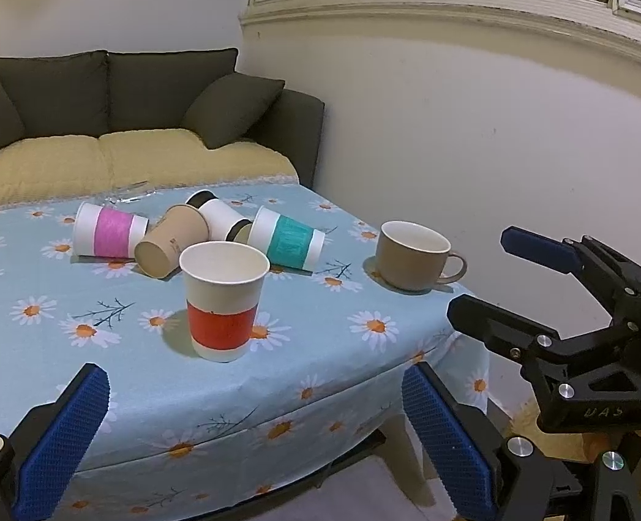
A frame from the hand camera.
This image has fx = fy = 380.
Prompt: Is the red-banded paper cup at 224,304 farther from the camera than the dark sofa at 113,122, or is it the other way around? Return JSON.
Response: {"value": "dark sofa"}

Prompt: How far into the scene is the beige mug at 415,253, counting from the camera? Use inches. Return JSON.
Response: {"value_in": 18.2}

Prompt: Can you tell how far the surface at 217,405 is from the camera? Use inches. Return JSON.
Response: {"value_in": 11.5}

